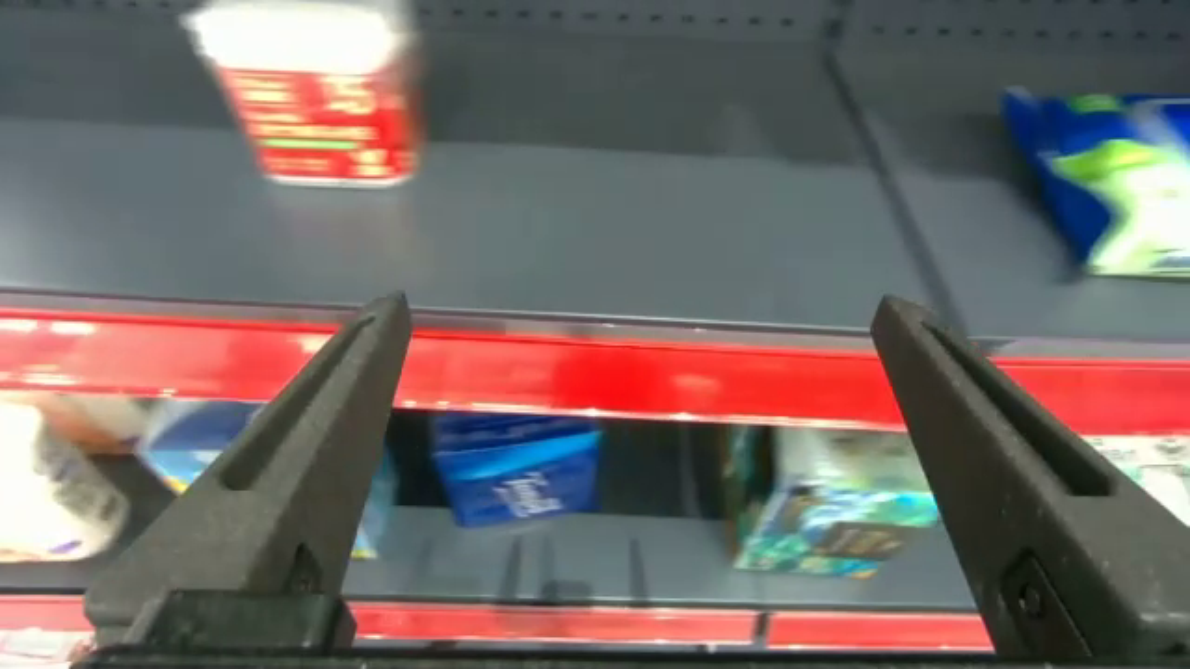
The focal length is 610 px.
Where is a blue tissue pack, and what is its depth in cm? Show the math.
Pixel: (517, 461)
Endpoints: (439, 470), (595, 470)
Size in pixels = 595 - 439 = 156 px
Actual size ≈ 14.2 cm
Depth = focal length × actual size / size in pixels = 610 × 14.2 / 156 = 55.5 cm
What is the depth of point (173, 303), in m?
0.27
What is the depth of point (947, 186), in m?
0.35
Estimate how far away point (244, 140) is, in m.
0.35
